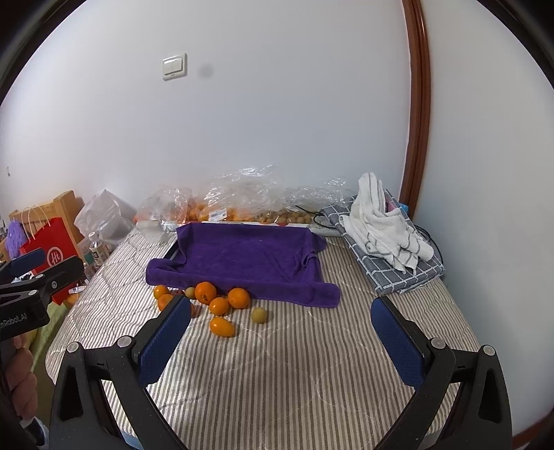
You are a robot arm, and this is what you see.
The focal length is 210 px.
Q: Which vertical edge of the picture, left or right, is nearest to the towel seen at <383, 235>? Return JSON.
A: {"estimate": "right"}
Q: To slide the towel seen at <383, 235> to the horizontal centre of the photo, which way should it move, left or right? Return JSON.
A: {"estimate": "left"}
